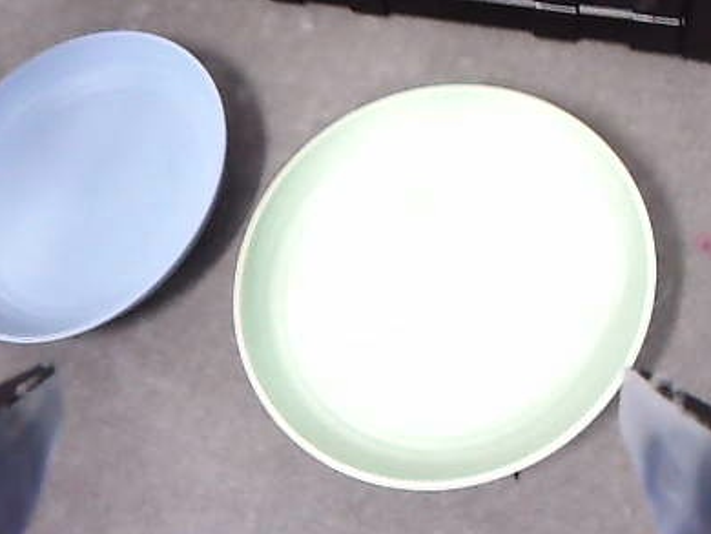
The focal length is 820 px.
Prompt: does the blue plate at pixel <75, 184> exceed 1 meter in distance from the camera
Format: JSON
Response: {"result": false}

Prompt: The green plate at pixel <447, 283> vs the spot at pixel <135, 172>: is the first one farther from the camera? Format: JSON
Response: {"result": false}

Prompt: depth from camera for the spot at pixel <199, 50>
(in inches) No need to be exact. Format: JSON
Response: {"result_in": 20}

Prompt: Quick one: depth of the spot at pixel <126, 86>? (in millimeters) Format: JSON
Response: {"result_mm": 509}

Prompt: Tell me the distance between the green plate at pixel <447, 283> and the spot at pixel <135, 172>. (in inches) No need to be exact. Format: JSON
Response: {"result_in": 8}

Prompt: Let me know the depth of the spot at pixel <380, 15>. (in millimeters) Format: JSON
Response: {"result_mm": 477}

